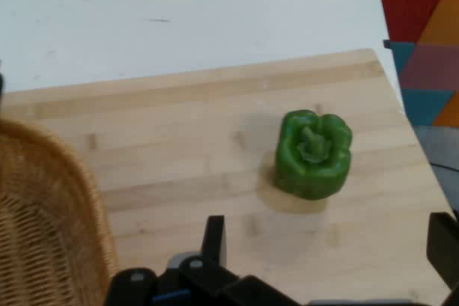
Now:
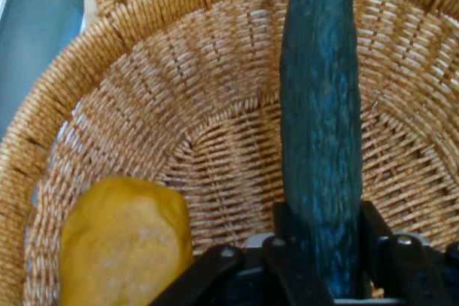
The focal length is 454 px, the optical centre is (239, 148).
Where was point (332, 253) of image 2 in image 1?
out of view
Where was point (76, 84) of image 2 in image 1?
out of view
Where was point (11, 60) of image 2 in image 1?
out of view
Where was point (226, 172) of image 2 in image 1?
out of view
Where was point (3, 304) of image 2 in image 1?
out of view
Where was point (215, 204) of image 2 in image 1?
out of view
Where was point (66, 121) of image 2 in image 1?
out of view
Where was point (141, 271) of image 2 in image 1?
out of view
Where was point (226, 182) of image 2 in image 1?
out of view
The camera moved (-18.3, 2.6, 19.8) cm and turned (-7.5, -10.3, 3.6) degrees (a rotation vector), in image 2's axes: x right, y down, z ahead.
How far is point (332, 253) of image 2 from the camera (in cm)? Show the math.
Same point in image 1: out of view, so can't triangulate
Depth by eye ≈ 16.1 cm
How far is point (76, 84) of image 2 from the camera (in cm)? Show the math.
Same point in image 1: out of view, so can't triangulate
Depth by eye ≈ 22.5 cm
